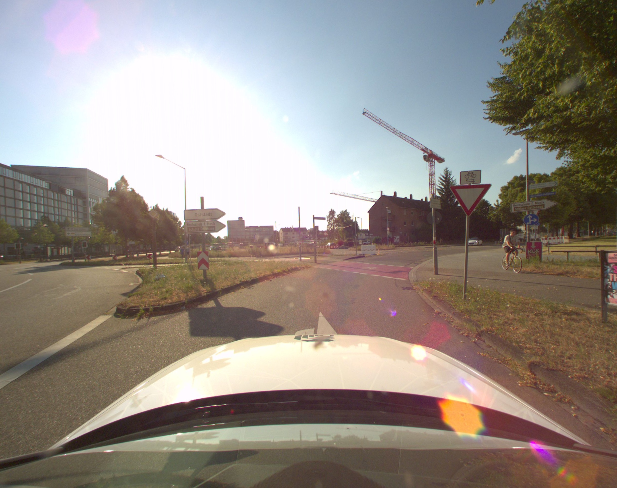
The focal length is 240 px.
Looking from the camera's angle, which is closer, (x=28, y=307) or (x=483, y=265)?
(x=28, y=307)

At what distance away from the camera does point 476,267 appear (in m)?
11.6

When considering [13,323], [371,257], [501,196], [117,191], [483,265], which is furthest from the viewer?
[501,196]

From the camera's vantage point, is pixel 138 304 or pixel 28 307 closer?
pixel 138 304

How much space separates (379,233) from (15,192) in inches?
4566

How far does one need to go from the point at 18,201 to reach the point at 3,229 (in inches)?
1966

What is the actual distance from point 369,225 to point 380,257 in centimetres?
4630

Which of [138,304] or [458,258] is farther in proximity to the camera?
[458,258]

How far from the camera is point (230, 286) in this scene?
818cm

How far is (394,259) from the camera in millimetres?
18350

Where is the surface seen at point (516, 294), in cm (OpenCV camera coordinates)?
(517, 123, 592)

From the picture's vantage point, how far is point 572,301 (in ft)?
17.1

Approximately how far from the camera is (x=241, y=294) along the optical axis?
7329mm

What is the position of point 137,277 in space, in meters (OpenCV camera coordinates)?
(-9.01, 1.77, 12.78)

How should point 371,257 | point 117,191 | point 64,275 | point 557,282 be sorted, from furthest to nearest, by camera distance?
1. point 117,191
2. point 371,257
3. point 64,275
4. point 557,282

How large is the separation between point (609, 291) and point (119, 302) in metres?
10.7

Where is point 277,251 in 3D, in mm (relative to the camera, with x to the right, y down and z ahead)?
(-4032, 995, 30901)

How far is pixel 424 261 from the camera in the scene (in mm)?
16237

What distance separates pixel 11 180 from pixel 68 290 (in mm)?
111893

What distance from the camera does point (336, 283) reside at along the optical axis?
345 inches

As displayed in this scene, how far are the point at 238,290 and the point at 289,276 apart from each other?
3.25 metres

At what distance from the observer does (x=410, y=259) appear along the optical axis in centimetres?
1802

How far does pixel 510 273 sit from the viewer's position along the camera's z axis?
9.43m
